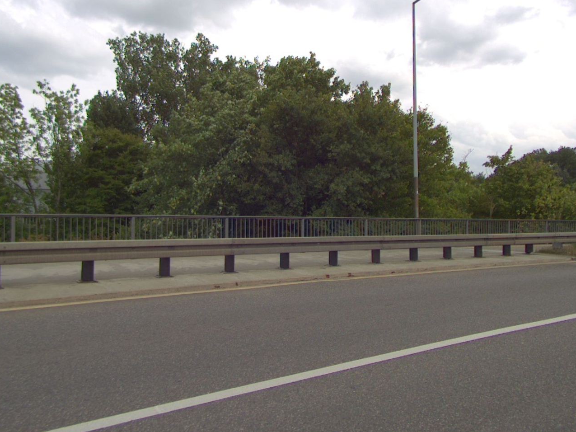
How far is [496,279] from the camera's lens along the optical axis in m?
9.36

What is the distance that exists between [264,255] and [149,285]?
4333 mm

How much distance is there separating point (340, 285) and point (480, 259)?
5.68 meters

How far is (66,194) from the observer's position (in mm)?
36828

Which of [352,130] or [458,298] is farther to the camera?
[352,130]

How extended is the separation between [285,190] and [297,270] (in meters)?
9.10

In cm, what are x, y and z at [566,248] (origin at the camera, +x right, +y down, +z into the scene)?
(875, 98, 1491)

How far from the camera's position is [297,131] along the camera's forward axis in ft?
63.7

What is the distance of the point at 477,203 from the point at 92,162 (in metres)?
30.7

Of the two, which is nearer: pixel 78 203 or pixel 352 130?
pixel 352 130

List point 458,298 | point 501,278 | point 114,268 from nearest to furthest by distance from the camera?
1. point 458,298
2. point 114,268
3. point 501,278

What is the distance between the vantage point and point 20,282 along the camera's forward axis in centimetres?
658

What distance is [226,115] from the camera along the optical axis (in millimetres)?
18374

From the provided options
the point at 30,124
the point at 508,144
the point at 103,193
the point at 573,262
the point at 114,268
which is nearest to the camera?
the point at 114,268

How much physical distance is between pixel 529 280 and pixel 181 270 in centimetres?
676

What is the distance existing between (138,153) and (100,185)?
4315 millimetres

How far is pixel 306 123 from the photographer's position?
18.3 metres

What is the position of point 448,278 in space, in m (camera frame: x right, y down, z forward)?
(3.19, 1.19, 9.26)

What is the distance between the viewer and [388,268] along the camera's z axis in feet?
32.9

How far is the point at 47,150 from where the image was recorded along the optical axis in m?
34.1

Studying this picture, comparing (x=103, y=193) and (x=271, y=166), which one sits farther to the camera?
(x=103, y=193)

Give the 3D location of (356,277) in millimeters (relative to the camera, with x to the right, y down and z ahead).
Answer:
(1301, 1142, 8753)

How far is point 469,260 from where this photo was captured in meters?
11.6
